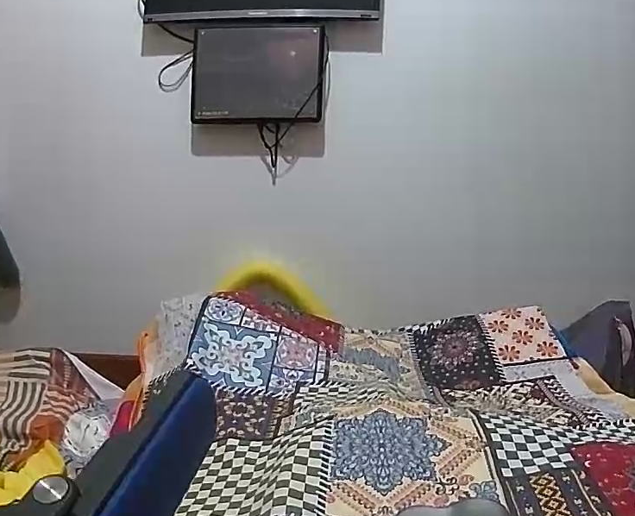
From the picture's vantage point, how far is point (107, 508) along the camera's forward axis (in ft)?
0.26

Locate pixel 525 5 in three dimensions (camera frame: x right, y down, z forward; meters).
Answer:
(0.642, -0.819, 1.474)

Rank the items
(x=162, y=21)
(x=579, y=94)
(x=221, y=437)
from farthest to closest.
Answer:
(x=579, y=94) > (x=162, y=21) > (x=221, y=437)

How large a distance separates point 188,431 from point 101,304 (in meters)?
1.72

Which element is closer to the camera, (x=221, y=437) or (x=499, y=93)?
(x=221, y=437)

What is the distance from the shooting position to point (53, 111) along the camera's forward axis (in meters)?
1.54

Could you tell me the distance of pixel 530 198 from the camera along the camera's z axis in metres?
1.62

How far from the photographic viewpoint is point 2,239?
1557mm

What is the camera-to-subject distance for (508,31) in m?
1.50

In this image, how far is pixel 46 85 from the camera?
1518 millimetres

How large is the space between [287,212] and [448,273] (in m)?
0.55

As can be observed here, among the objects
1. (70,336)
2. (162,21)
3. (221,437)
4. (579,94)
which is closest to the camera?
(221,437)

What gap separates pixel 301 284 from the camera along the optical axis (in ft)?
5.50

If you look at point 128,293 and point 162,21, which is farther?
point 128,293

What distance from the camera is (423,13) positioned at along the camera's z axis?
4.880ft

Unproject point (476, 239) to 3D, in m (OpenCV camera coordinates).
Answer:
(0.509, -0.059, 1.650)

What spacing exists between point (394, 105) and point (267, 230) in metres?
0.54

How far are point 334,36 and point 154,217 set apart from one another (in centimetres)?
77.9

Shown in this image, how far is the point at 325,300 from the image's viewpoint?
5.543 feet

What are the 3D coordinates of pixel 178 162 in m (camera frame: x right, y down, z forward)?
(-0.438, -0.284, 1.587)

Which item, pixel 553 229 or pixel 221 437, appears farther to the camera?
pixel 553 229

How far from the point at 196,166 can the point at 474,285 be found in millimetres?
966

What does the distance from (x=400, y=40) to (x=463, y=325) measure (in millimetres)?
945
